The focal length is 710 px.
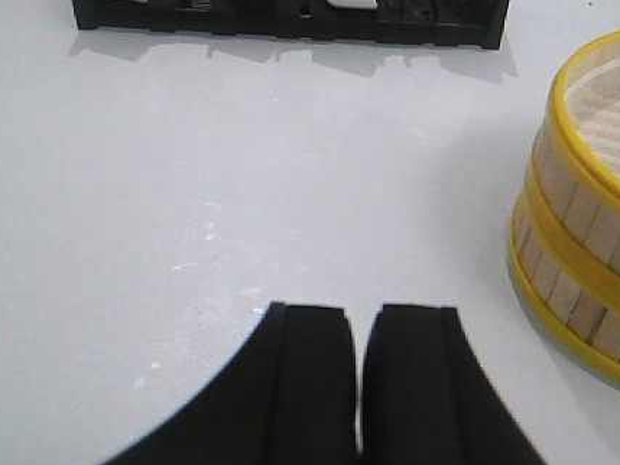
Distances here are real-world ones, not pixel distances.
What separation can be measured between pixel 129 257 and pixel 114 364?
0.083 metres

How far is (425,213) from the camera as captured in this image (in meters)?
0.517

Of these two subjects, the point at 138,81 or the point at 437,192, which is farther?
the point at 138,81

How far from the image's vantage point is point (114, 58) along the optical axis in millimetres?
646

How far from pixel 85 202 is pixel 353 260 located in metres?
0.196

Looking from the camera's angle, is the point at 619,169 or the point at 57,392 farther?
the point at 57,392

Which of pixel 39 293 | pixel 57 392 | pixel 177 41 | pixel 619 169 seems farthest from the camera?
pixel 177 41

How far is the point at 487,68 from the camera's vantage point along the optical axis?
0.646 meters

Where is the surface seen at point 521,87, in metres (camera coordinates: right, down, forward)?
(0.192, -0.132, 0.628)

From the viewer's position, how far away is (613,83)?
430mm

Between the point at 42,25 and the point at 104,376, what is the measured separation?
401mm

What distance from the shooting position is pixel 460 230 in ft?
1.655

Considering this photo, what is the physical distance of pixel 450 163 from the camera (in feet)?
1.820

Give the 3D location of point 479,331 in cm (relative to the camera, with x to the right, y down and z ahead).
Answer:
(10.7, 6.3, 44.6)

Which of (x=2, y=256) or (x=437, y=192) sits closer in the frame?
(x=2, y=256)

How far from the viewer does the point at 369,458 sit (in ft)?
0.282

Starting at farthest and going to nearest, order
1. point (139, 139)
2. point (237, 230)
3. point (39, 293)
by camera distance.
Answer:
point (139, 139) > point (237, 230) > point (39, 293)

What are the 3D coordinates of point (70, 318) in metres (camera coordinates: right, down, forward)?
(-0.146, 0.052, 0.452)

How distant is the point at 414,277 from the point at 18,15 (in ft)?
1.554

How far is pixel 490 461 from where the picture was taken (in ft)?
0.261

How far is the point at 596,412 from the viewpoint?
16.01 inches

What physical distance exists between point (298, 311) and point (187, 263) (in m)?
0.378

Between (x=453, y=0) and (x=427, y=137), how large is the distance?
17.5cm
